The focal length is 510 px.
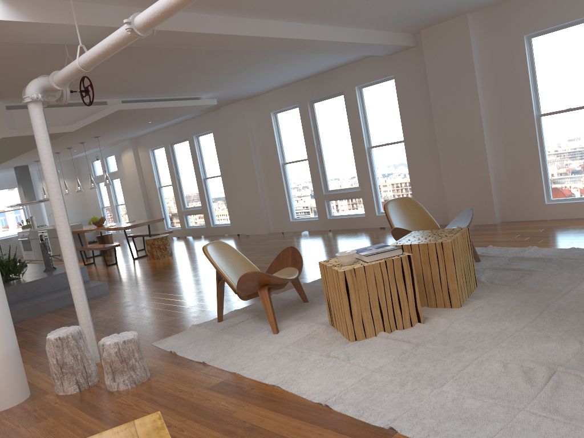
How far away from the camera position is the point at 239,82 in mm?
7984

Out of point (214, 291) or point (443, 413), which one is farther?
point (214, 291)

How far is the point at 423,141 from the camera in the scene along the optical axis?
753 cm

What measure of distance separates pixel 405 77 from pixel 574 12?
7.62 ft

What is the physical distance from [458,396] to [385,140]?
6.05 meters

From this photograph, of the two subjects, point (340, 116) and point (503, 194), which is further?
point (340, 116)

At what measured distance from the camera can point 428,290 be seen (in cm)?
391

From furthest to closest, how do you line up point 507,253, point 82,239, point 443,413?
1. point 82,239
2. point 507,253
3. point 443,413

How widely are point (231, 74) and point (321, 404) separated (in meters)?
5.57

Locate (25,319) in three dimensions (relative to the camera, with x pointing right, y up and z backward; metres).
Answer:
(-3.31, -1.25, -6.30)

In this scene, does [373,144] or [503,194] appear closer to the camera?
[503,194]

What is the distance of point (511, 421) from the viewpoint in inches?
87.6

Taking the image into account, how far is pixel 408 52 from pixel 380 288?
4990 millimetres

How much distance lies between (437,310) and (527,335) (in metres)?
0.83

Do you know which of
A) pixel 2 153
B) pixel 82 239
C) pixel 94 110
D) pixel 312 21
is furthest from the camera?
pixel 82 239

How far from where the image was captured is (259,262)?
723 cm

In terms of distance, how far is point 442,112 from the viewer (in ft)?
23.3

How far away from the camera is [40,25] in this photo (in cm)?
374

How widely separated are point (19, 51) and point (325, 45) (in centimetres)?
332

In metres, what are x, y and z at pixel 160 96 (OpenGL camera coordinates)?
(-2.07, 1.93, -7.97)

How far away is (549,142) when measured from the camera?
6.39 meters

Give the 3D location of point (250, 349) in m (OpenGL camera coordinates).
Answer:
(-0.30, -0.97, -3.73)

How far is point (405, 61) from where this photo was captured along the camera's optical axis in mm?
7471
